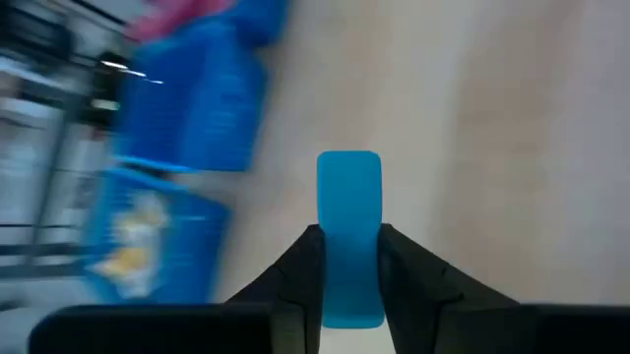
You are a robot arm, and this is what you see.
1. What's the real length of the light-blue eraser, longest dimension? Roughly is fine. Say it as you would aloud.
five centimetres
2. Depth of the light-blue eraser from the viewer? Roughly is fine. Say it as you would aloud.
ten centimetres
